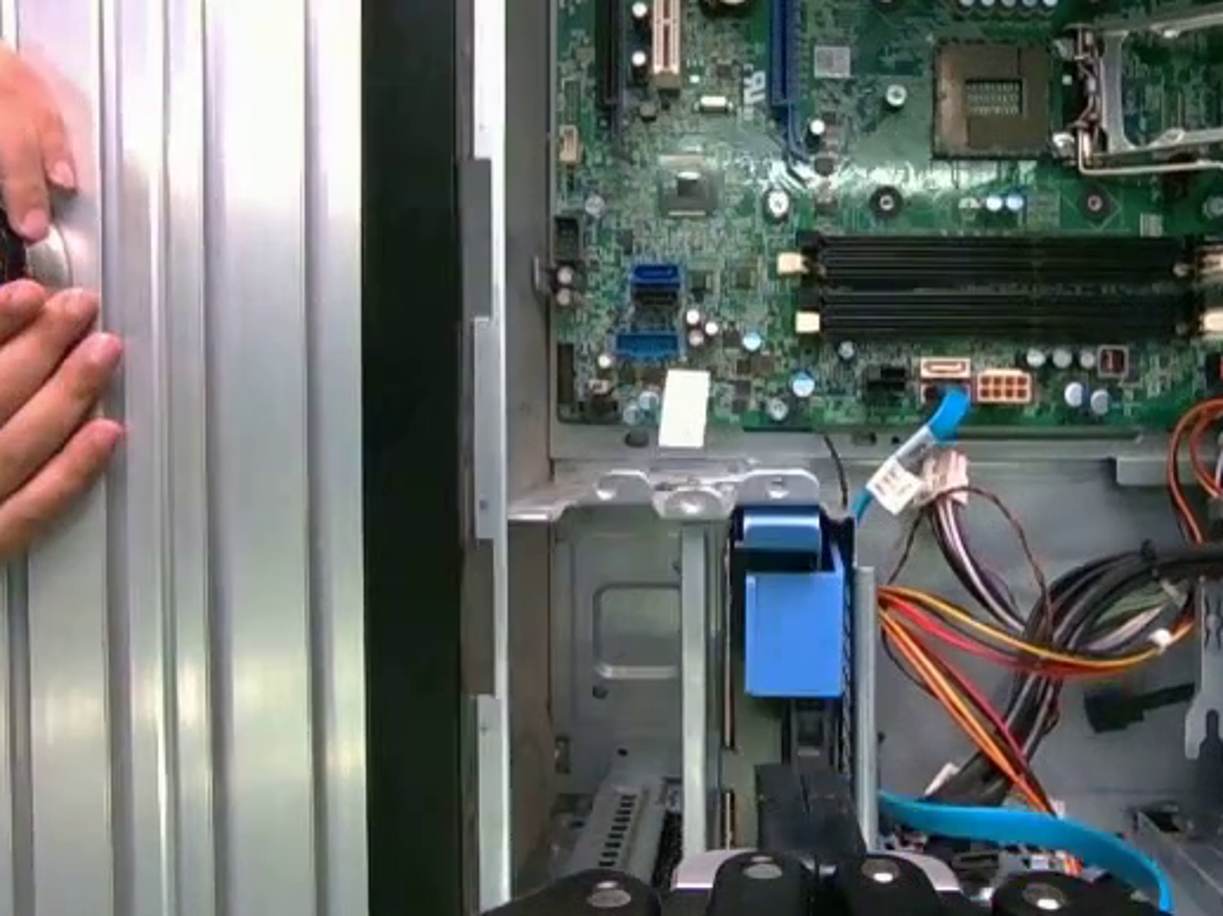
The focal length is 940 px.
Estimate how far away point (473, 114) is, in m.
0.19
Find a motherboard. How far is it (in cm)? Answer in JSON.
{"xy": [829, 208], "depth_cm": 33.5}
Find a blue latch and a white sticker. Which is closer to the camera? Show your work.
Blue latch: pixel (794, 570), depth ~ 19.8 cm
White sticker: pixel (683, 404), depth ~ 27.9 cm
Depths: 19.8 < 27.9
Closer to the camera: blue latch
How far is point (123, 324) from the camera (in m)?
0.36
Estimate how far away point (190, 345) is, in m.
0.36
